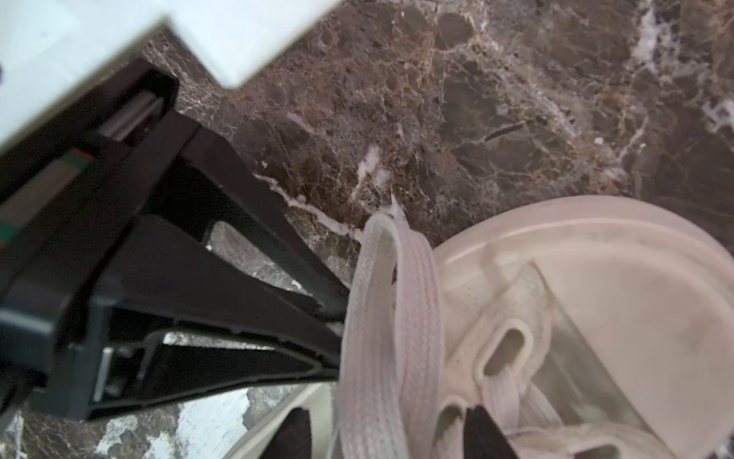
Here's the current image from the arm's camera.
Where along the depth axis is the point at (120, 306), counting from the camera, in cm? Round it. Approximately 8 cm.
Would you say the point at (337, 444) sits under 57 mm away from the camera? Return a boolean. False
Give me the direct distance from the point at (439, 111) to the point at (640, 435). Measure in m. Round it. About 0.13 m apart.
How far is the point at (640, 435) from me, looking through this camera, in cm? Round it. About 11 cm from the camera.
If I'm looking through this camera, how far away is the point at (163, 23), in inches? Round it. 2 in, roughly.
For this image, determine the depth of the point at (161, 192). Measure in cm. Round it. 10 cm from the camera.
